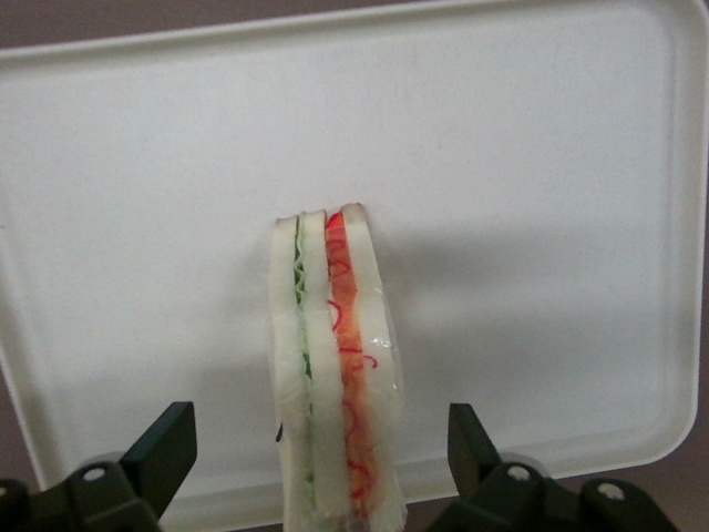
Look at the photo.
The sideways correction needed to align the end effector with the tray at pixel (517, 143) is 0.10 m right.
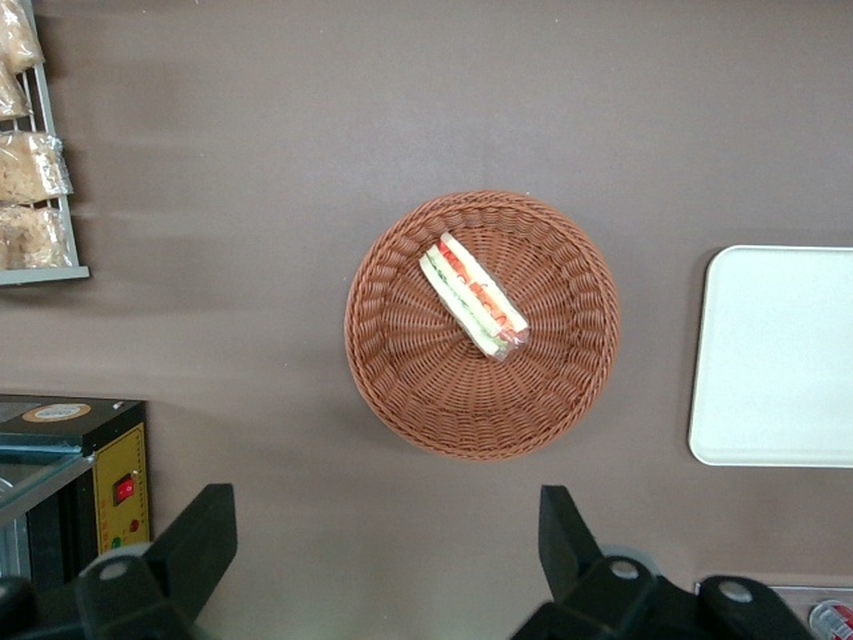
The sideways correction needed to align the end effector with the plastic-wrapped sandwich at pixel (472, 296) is 0.06 m right.
